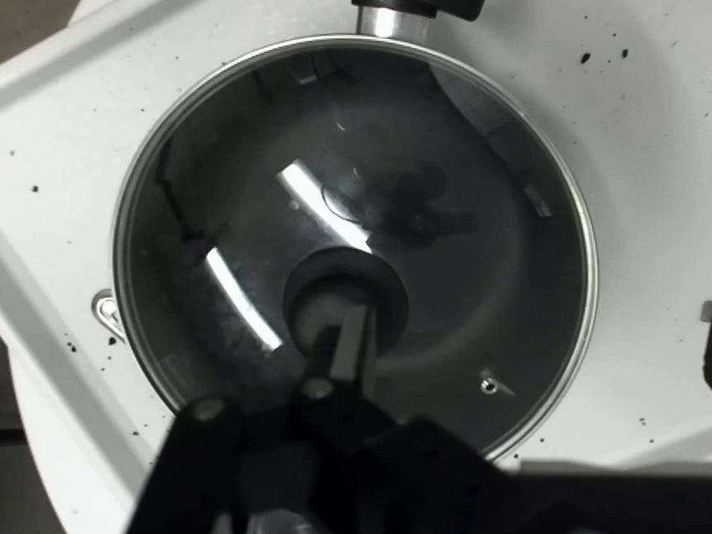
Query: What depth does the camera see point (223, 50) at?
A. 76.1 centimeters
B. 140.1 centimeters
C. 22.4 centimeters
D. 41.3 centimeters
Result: D
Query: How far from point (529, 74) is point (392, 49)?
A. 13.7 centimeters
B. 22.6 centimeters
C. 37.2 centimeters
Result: A
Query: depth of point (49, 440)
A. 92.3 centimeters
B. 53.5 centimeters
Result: B
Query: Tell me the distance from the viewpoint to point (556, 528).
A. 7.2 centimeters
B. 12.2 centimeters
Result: A
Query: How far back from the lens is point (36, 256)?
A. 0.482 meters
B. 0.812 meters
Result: A
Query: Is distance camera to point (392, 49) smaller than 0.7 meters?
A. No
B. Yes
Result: B
